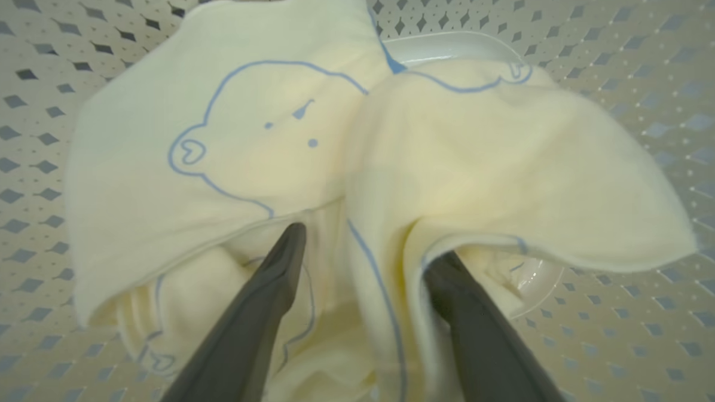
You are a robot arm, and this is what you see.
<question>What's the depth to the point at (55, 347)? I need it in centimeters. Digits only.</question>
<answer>11.8</answer>
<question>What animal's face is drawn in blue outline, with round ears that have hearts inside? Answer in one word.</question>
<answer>bear</answer>
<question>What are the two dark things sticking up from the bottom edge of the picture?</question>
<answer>gripper fingers</answer>
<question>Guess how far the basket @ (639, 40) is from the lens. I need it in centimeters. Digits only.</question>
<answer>9.3</answer>
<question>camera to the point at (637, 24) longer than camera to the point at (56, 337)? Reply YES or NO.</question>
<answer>NO</answer>
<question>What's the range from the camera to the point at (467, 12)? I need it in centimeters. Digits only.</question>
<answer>12.2</answer>
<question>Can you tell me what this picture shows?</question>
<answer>A robot gripper's dark fingers are at a crumpled cream cloth with blue line drawings, inside a pale basket-like container full of diamond-shaped holes.</answer>
